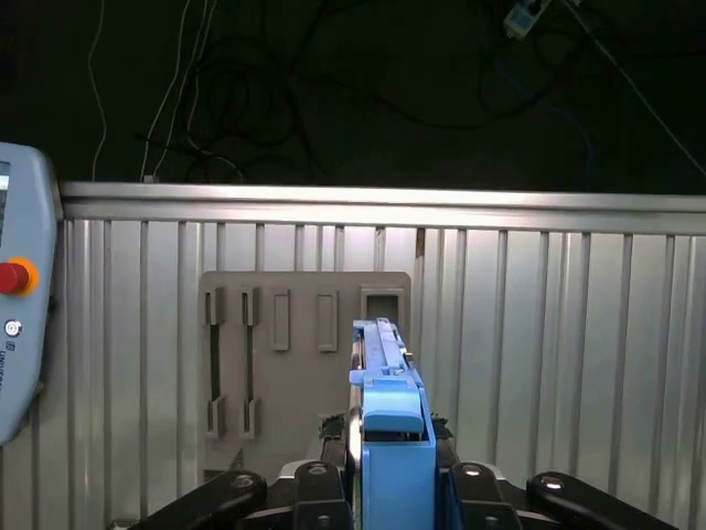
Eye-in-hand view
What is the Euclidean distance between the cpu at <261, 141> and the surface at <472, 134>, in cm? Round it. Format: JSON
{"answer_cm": null}
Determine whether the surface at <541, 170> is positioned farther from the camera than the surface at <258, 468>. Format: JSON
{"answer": true}
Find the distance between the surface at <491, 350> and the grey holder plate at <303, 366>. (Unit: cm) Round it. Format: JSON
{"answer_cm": 18}
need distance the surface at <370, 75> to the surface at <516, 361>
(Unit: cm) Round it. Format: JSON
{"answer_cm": 104}
